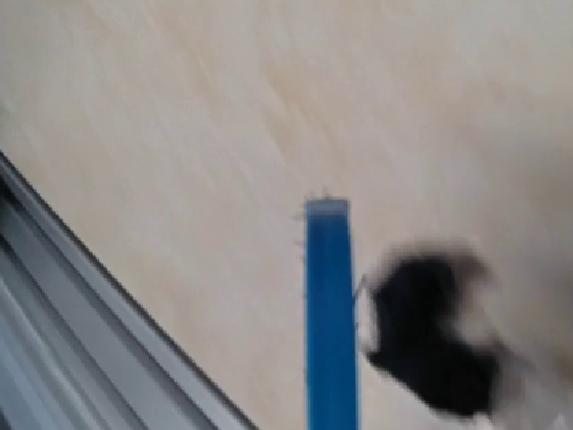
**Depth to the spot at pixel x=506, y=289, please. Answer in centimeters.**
21 cm

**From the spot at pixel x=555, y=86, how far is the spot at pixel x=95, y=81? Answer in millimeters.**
302 mm

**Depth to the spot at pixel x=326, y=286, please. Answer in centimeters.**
12 cm

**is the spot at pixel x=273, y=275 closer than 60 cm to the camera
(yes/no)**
yes

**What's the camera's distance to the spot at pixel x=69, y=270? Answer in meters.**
0.40 m

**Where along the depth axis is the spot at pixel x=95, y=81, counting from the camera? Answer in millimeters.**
429 mm

